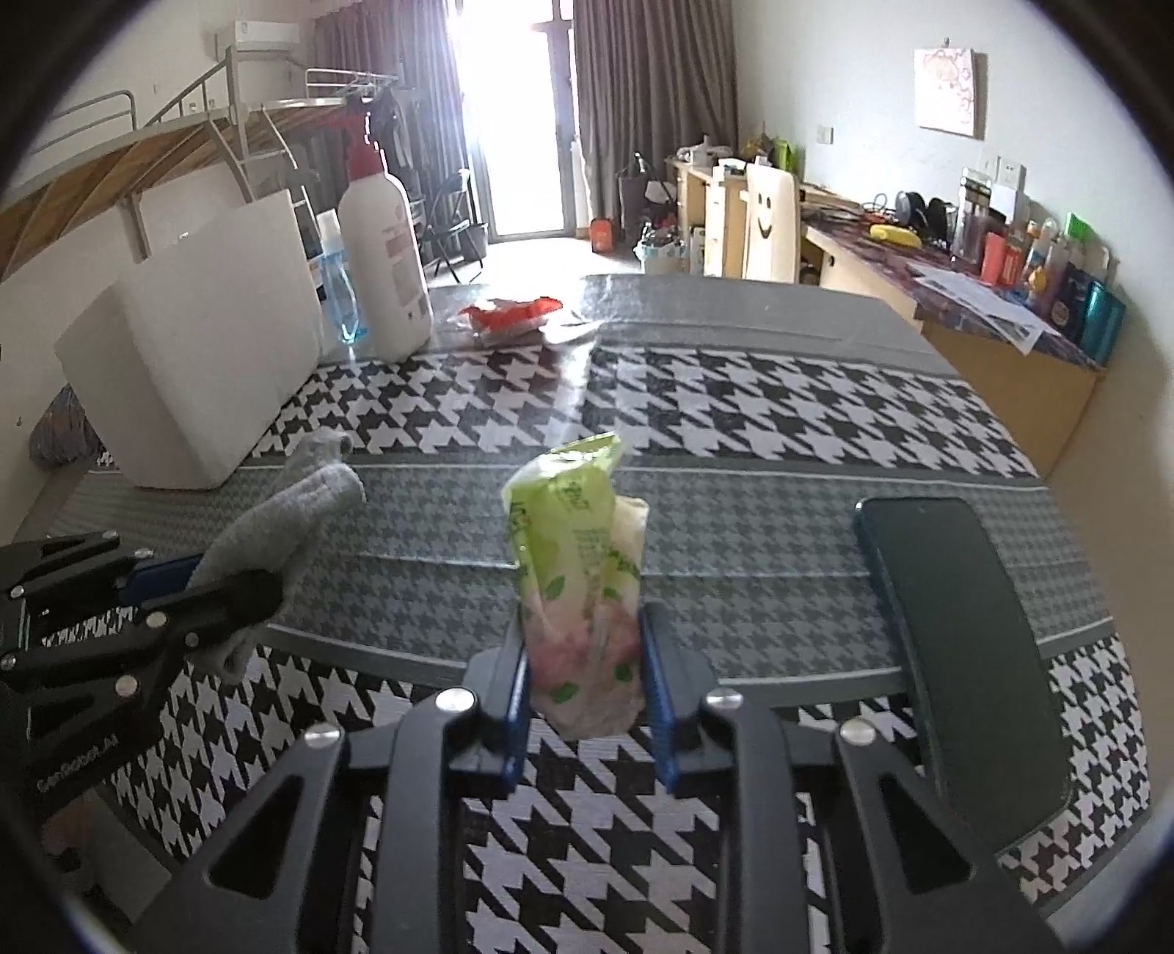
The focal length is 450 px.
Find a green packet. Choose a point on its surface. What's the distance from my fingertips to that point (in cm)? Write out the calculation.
Where the fingertips would meet: pixel (591, 624), depth ≈ 12.9 cm
Green packet: pixel (577, 538), depth ≈ 10.9 cm
Ahead = object depth - fingertip depth = 10.9 - 12.9 = -2.0 cm
Right of the fingertips ≈ -0.4 cm
Down from the fingertips ≈ -2.7 cm
Total distance = √(ahead² + right² + down²) = √((-2.0)² + (-0.4)² + (-2.7)²) = 3.4 cm
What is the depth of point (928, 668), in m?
0.12
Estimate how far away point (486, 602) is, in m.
0.17
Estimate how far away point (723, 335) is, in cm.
31.0
